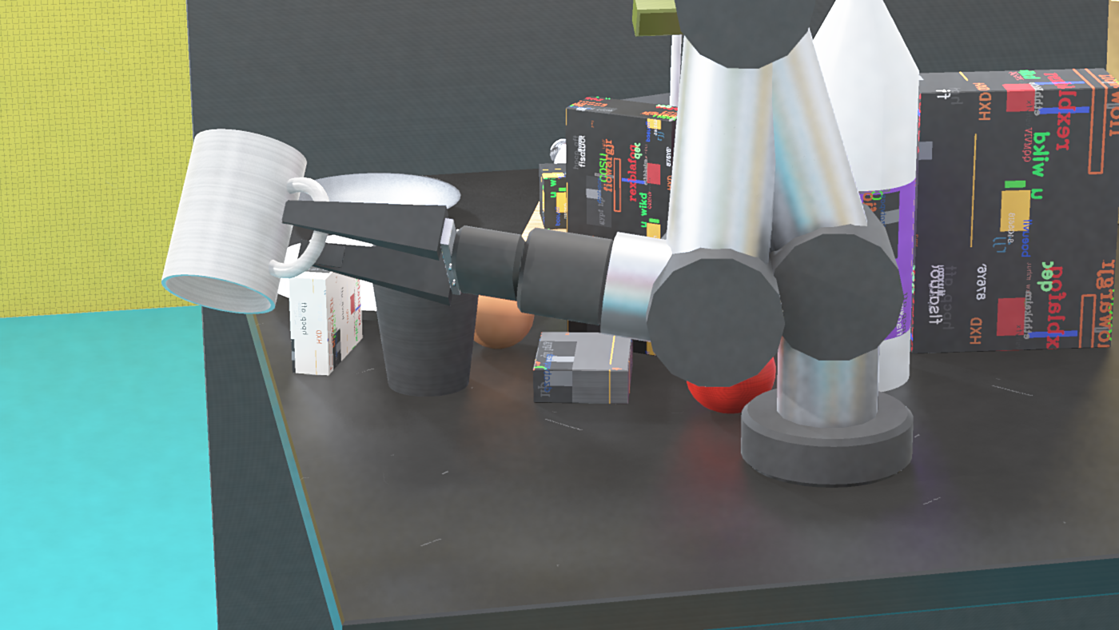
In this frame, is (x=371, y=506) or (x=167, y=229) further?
(x=167, y=229)

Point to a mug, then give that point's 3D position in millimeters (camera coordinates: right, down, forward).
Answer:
[238, 222], at (-213, -61, 1876)

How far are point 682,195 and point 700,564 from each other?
246 mm

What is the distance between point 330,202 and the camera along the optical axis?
6.123ft

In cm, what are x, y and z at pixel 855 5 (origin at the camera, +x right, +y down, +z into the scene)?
(21.1, -22.0, 201.5)

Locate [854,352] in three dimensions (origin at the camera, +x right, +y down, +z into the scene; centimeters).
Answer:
(19.6, 2.5, 188.2)

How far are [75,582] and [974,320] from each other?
1.883m

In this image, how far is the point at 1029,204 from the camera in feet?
6.992

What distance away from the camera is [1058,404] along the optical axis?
2054mm

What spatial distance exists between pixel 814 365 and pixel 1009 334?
31.3 cm

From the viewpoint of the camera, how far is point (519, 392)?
6.847ft

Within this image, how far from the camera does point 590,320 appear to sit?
188.3cm

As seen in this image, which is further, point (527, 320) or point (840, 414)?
point (527, 320)

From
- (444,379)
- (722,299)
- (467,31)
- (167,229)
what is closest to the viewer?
(722,299)

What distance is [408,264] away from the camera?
1944 millimetres

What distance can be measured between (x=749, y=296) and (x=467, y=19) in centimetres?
100.3

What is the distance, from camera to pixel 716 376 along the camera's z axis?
1852mm

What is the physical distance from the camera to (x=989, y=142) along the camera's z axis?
2.113 m
